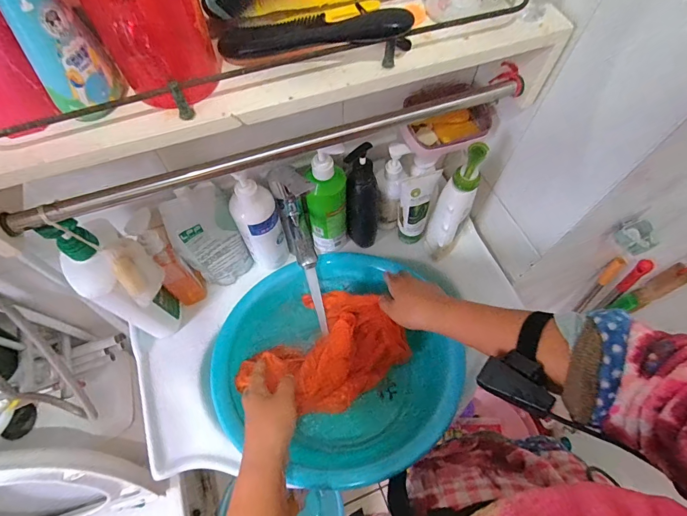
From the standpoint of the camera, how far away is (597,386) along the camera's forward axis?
0.332 m

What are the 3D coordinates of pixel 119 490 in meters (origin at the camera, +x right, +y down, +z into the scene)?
(-0.484, 0.503, 0.810)

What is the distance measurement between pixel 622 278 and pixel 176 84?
918 mm

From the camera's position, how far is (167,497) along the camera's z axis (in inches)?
36.39

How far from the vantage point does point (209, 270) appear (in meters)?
0.606

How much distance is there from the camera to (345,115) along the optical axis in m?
0.540

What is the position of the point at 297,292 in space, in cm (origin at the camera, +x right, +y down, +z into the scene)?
(-8.6, 6.3, 69.3)

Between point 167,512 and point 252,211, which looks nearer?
point 252,211

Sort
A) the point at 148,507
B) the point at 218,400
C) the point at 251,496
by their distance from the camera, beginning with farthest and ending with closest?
1. the point at 148,507
2. the point at 218,400
3. the point at 251,496

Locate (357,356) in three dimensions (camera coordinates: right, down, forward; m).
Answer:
(0.023, 0.161, 0.612)

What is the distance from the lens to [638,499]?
23.7cm

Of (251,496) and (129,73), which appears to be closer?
(129,73)

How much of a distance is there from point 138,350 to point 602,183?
698mm

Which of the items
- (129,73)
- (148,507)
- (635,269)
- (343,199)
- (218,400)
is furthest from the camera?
(148,507)

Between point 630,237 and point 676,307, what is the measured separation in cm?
31.1

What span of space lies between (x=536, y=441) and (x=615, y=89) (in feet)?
1.624

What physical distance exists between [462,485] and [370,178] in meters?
0.422

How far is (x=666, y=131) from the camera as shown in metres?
0.357

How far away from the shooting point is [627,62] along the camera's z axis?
14.31 inches

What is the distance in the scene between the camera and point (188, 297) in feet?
2.079

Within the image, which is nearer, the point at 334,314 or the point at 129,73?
the point at 129,73

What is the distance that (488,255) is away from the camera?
65.7 centimetres

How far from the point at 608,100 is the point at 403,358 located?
428 millimetres
